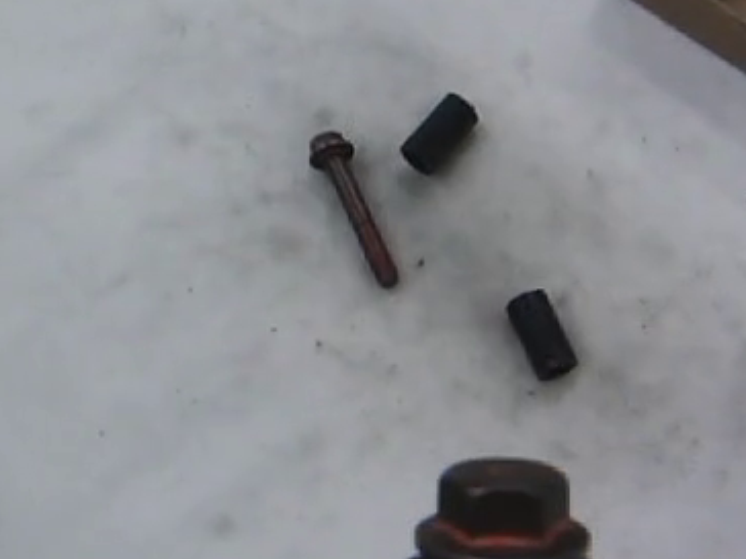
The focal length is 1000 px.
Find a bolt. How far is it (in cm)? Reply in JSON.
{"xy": [328, 150], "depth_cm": 43.5}
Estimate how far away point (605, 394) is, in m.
0.405
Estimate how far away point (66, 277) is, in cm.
43.9
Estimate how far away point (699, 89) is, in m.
0.449
